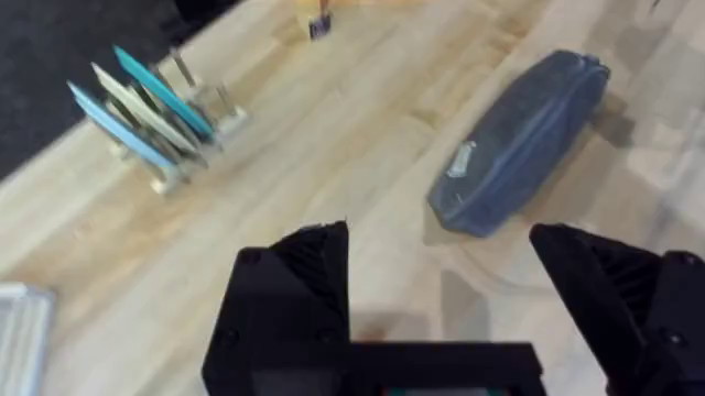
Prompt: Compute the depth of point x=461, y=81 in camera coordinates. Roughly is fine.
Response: Looks like 48 centimetres.

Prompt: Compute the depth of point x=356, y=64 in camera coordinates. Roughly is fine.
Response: Looks like 49 centimetres.

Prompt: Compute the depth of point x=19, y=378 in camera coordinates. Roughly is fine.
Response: Looks like 34 centimetres.

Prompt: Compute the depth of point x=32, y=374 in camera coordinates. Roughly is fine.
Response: Looks like 35 centimetres.

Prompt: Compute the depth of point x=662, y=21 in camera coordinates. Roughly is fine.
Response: Looks like 52 centimetres.

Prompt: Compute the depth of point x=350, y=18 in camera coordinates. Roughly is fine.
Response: Looks like 52 centimetres.

